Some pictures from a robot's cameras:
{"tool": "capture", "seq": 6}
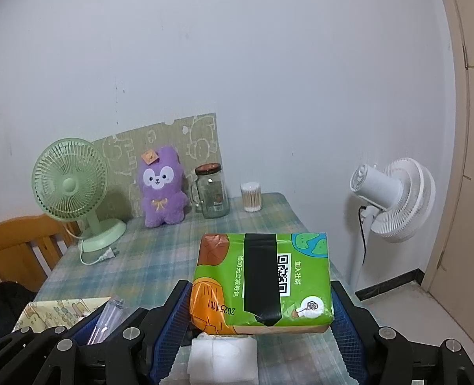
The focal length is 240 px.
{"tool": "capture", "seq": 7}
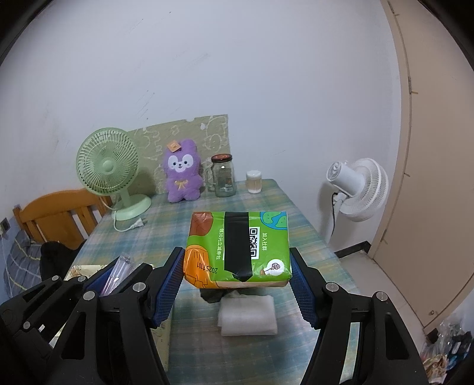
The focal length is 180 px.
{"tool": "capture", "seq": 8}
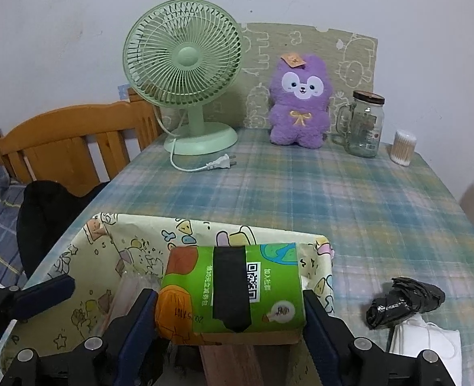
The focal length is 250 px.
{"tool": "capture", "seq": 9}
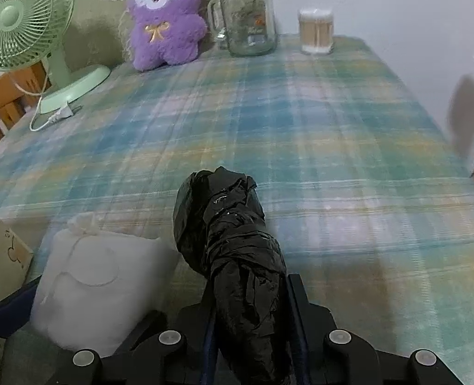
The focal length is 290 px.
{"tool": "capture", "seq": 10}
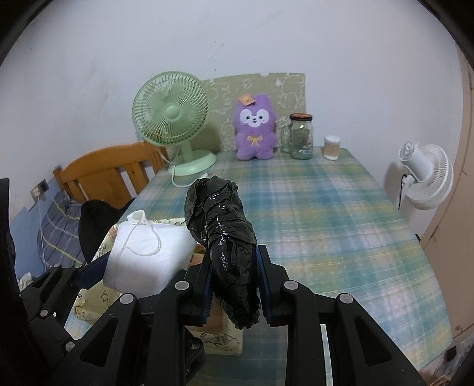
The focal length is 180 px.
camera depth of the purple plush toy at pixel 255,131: 53.2 cm.
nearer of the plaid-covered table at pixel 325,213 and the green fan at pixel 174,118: The plaid-covered table.
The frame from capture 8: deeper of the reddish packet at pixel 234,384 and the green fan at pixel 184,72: The green fan.
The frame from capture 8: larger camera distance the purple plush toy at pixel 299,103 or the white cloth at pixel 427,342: The purple plush toy.
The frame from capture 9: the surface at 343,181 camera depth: 19.9 cm.
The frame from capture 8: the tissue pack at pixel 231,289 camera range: 11.1 cm.
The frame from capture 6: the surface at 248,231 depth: 58.1 cm.
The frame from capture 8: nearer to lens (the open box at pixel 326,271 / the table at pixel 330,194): The open box.
